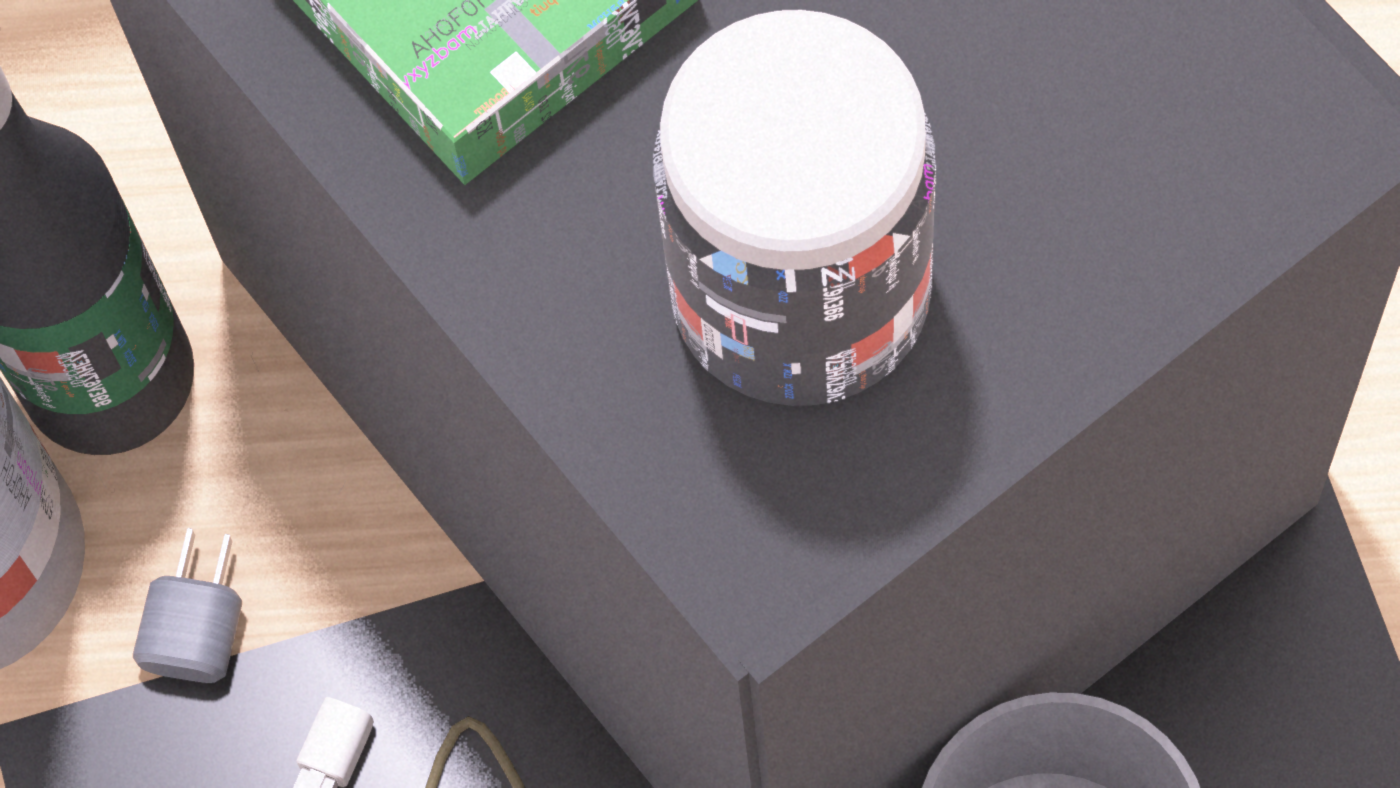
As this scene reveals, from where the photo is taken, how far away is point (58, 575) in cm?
119.6

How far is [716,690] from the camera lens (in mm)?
945

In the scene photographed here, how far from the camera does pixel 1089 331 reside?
0.94 meters

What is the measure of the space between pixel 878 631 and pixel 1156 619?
255 millimetres

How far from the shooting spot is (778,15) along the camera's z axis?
85.8 cm

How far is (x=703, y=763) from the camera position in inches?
41.43

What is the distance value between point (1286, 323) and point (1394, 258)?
0.05 meters

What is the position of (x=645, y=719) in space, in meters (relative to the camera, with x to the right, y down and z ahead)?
(-0.016, 0.097, 1.097)

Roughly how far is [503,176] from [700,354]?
0.254 feet

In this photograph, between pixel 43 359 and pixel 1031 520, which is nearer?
pixel 1031 520

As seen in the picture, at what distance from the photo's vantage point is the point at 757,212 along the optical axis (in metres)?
0.84

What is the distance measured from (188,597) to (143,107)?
0.19m

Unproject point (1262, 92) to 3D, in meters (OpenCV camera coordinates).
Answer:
(0.147, -0.079, 0.957)

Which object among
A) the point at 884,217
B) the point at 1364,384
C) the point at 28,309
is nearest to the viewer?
the point at 884,217

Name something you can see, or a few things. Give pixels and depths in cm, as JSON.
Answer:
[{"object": "jar", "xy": [796, 207], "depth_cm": 84.0}]

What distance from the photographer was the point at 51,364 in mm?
1157

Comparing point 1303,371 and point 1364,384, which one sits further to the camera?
point 1364,384

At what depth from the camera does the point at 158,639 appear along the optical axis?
119.0 cm
